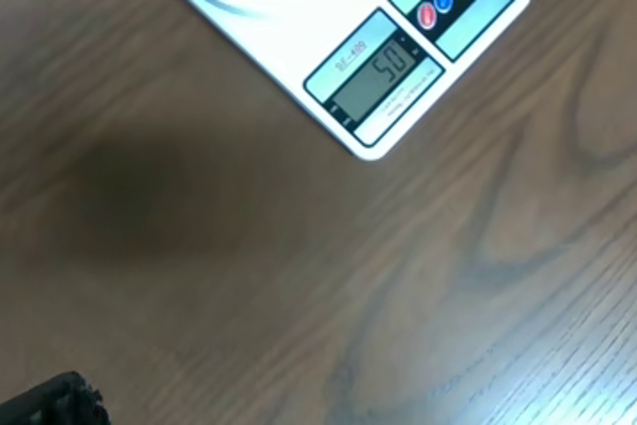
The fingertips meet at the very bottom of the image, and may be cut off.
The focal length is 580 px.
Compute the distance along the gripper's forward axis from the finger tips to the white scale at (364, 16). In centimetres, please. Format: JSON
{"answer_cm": 28.8}
